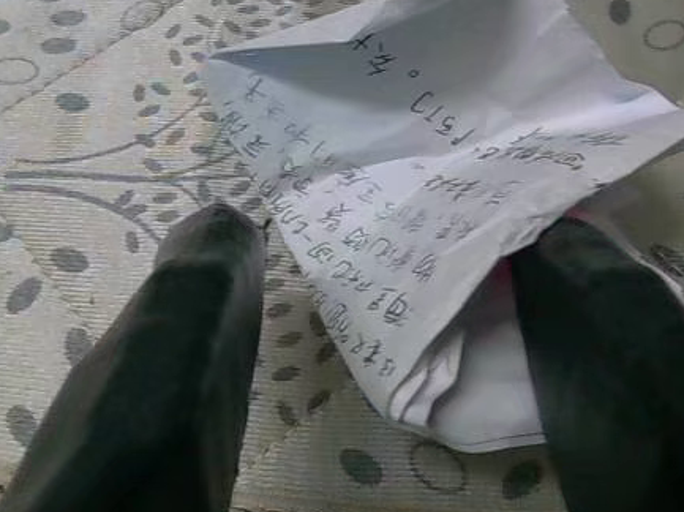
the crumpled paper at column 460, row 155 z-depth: 5.0 inches.
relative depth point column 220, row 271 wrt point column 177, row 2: -2.5 inches.
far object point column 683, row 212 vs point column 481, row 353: Point column 683, row 212.
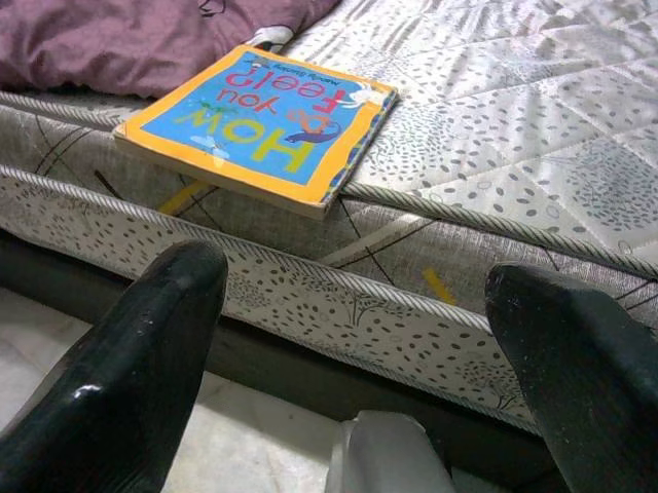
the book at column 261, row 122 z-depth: 12.8 inches.
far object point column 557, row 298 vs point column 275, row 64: Point column 275, row 64.
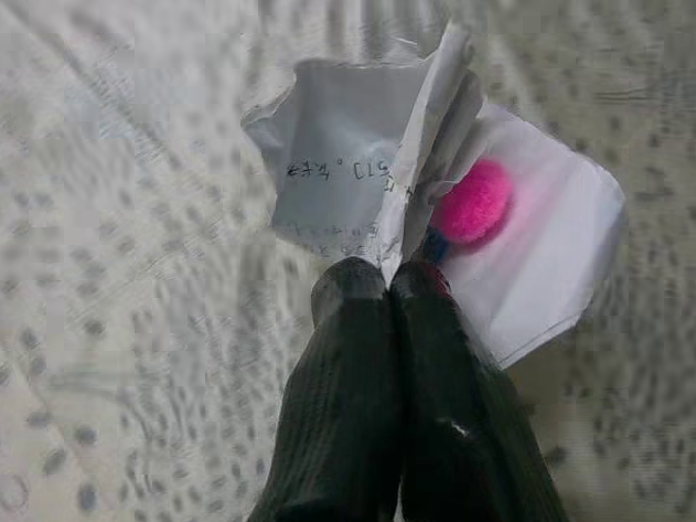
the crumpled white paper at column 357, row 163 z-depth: 4.6 inches.
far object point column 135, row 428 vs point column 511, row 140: Point column 135, row 428.
